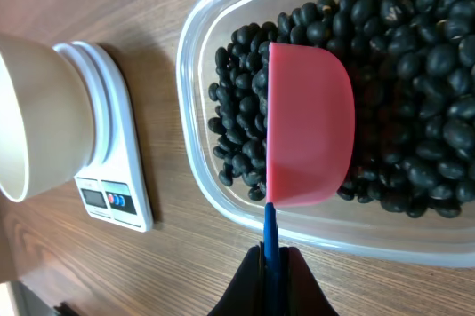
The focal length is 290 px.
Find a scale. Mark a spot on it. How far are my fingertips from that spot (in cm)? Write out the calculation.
Where the fingertips would meet: at (274, 261), depth ≈ 9.5 cm
Scale: at (109, 179), depth ≈ 33.4 cm
Ahead = object depth - fingertip depth = 33.4 - 9.5 = 23.9 cm
Right of the fingertips ≈ -19.3 cm
Down from the fingertips ≈ -0.7 cm
Total distance = √(ahead² + right² + down²) = √(23.9² + (-19.3)² + (-0.7)²) = 30.7 cm
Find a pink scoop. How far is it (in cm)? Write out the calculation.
Pixel: (310, 121)
Edges: (268, 124), (354, 126)
Size in pixels = √((354 - 268)² + (126 - 124)²) = 86 px
True size ≈ 3.5 cm
Distance from the camera = focal length × true size / size in pixels = 290 × 3.5 / 86 = 11.8 cm
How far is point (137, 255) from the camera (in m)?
0.38
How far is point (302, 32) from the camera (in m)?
0.14
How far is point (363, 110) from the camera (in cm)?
12.1
